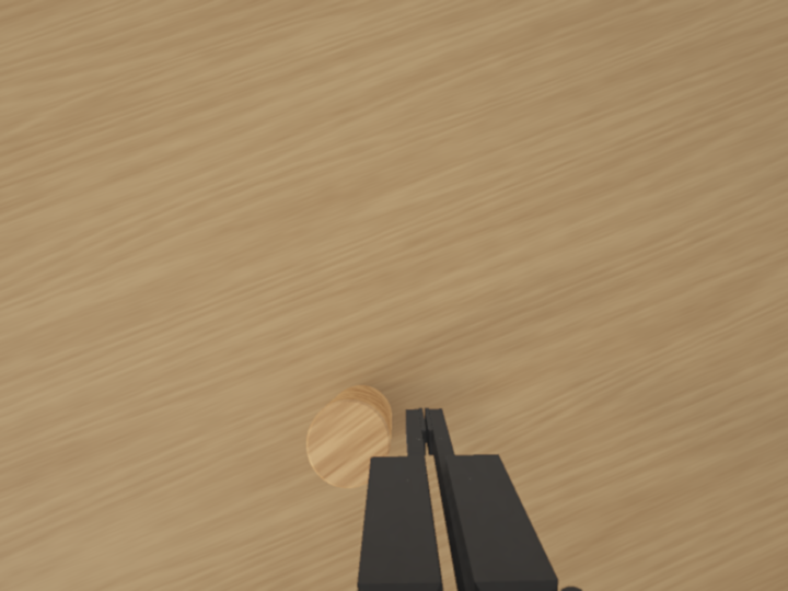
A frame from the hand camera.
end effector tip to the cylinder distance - 44mm.
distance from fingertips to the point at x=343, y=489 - 109mm.
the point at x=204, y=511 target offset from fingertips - Left 128mm, down 95mm and forward 53mm.
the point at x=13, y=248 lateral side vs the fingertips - Left.
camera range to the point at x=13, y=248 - 223mm.
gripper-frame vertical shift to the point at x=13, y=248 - Up 62mm.
